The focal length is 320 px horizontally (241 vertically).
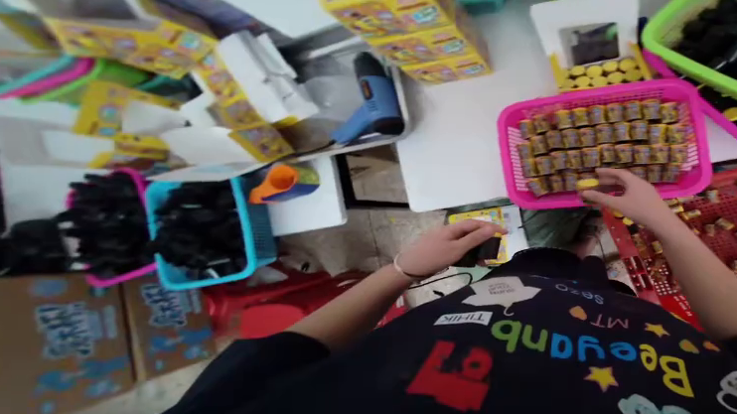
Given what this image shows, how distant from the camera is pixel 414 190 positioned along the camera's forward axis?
74.9 centimetres

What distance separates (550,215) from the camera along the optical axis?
977 millimetres

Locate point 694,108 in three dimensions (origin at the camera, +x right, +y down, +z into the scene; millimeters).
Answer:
(469, -217, 336)

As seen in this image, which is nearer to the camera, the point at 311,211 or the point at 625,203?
the point at 625,203

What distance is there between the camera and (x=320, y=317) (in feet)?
1.276

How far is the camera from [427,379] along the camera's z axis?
18.9 centimetres

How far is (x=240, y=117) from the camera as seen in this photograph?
1024mm

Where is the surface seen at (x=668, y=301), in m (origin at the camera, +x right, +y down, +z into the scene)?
(0.526, 0.251, 0.430)

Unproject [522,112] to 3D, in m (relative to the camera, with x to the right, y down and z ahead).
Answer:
(0.256, -0.240, 0.552)

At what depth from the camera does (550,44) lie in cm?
48.4

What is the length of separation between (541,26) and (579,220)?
2.852ft

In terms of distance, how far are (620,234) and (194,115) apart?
3.595 ft

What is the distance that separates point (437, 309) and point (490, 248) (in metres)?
0.142

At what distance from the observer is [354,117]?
32.58 inches

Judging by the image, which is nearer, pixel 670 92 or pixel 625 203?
pixel 625 203

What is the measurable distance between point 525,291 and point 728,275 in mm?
236

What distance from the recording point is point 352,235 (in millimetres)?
1997

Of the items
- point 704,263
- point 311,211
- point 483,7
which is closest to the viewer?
point 704,263

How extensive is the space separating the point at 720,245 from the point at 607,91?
617 mm

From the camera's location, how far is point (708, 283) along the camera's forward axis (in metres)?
0.215

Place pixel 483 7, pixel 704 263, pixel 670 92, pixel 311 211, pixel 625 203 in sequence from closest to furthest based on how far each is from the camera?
pixel 704 263, pixel 625 203, pixel 670 92, pixel 483 7, pixel 311 211

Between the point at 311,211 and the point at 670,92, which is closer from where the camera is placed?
the point at 670,92

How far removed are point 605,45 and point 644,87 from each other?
185 mm
